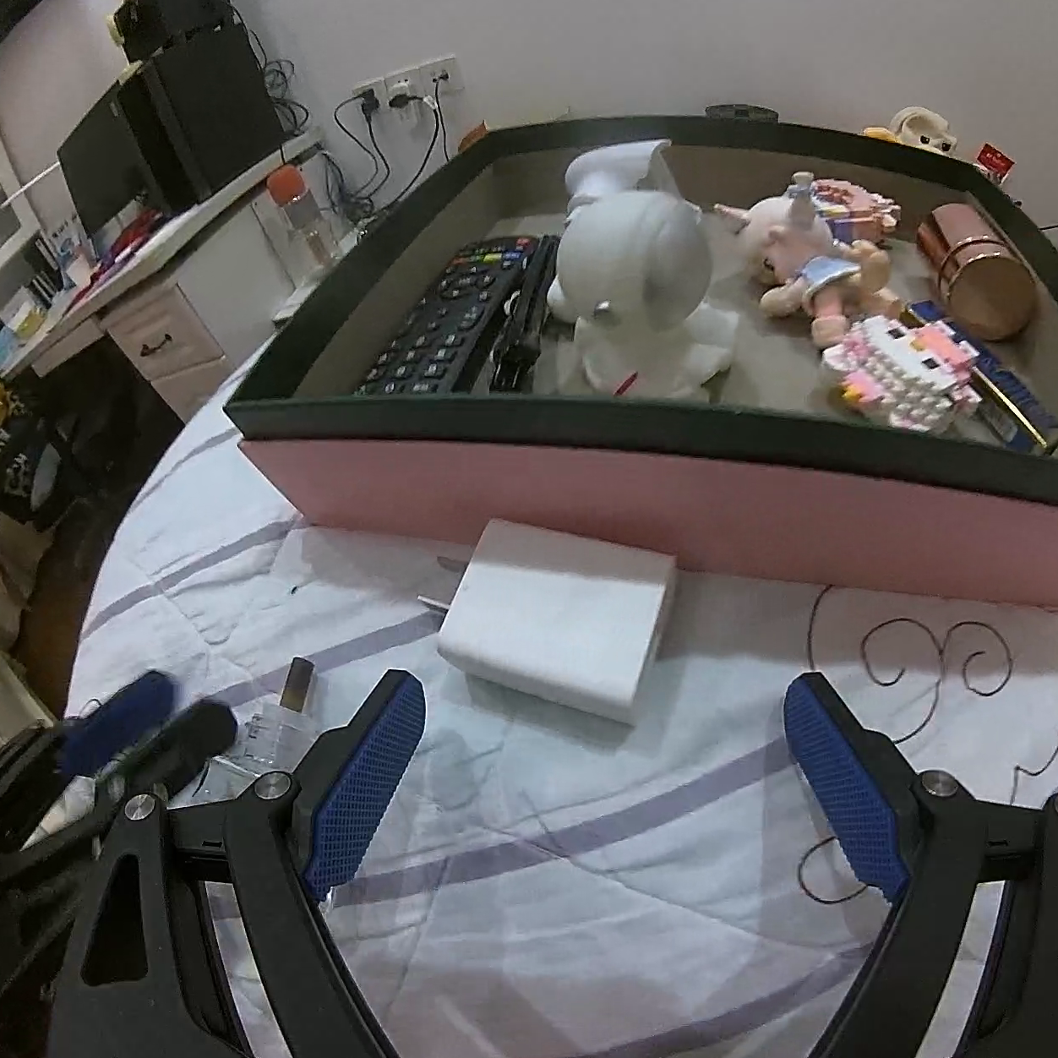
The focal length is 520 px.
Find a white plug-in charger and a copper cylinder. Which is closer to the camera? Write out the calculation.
White plug-in charger: pixel (552, 616), depth ~ 11.4 cm
Copper cylinder: pixel (989, 291), depth ~ 15.2 cm
Depths: 11.4 < 15.2
Closer: white plug-in charger
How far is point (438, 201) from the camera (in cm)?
20.0
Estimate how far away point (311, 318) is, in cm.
14.5
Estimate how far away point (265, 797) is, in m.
0.07
